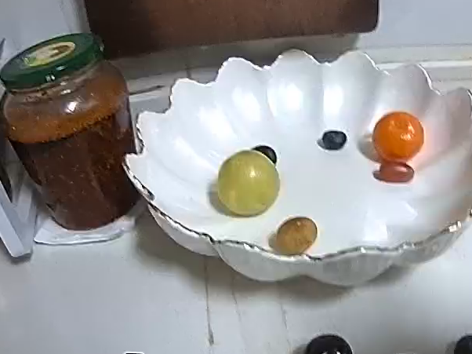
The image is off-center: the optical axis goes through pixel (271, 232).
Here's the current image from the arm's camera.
Prompt: Identify the red date and give its position relative to the camera as x, y, z in mm, using the axes x right, y down, z forward.
Response: (102, -52, 381)

Prompt: Locate the sauce jar in 3D relative to the camera. Output x, y, z in mm, where the axes are x right, y down, z forward.
Response: (-138, -72, 313)

